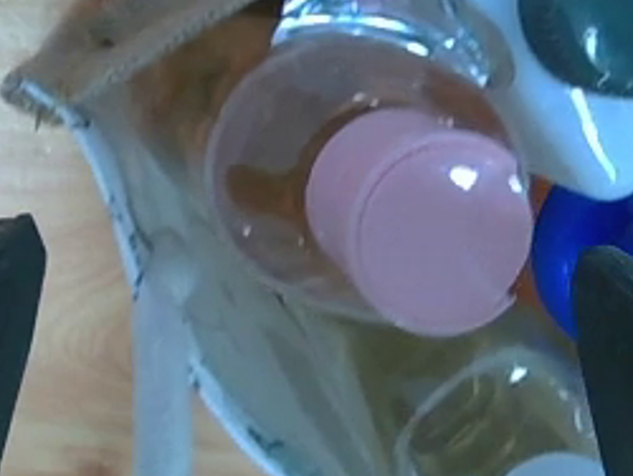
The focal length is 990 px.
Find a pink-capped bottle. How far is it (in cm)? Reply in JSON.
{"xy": [421, 234], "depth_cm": 14.2}
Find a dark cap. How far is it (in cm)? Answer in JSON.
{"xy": [598, 1], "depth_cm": 16.9}
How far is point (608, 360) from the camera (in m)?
0.132
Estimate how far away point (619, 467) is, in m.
0.126
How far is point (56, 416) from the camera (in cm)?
34.3
